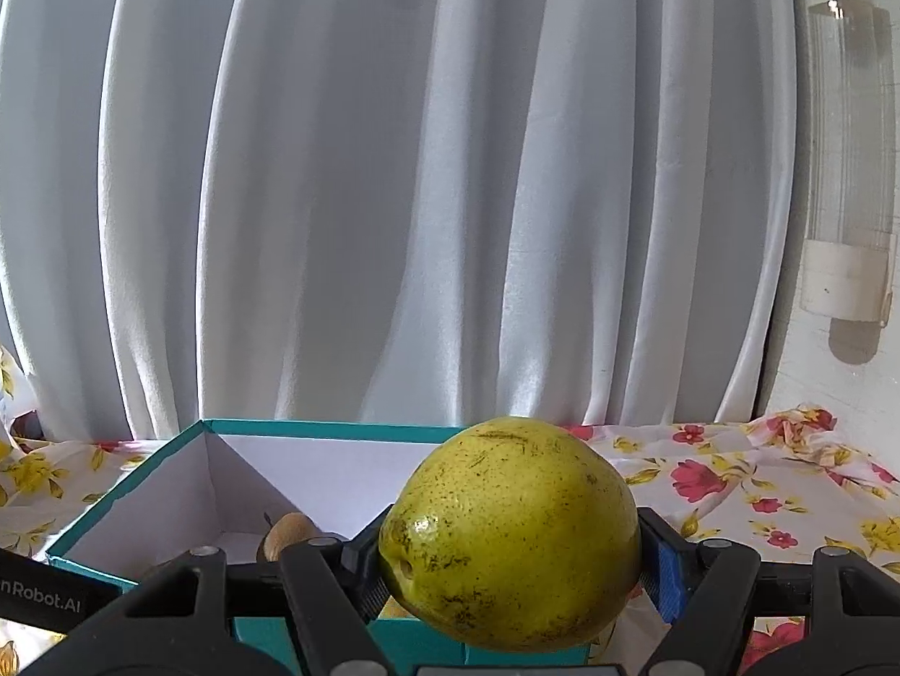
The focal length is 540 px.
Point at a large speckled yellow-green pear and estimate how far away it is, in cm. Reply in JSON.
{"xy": [508, 541], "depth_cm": 9.3}
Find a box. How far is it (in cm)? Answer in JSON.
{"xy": [223, 480], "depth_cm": 39.7}
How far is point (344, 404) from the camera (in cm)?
59.6
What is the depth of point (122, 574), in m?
0.259
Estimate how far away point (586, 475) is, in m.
0.103
